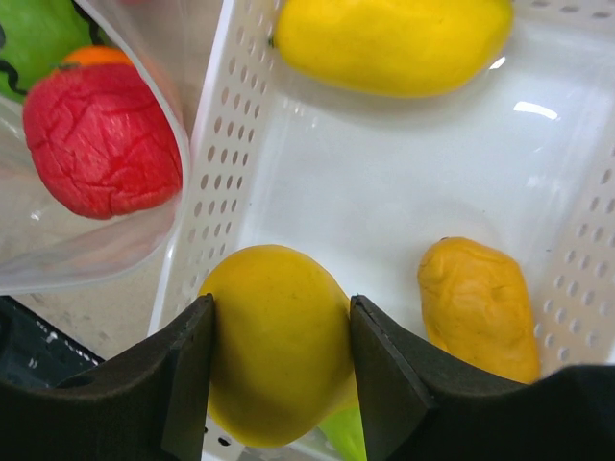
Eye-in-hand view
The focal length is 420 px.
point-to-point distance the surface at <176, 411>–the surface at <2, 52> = 0.247 m
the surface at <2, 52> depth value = 0.227 m
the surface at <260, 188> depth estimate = 0.283 m
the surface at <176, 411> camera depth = 0.083 m
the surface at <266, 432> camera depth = 0.128 m
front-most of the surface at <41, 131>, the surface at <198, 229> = the surface at <41, 131>
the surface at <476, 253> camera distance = 0.219 m
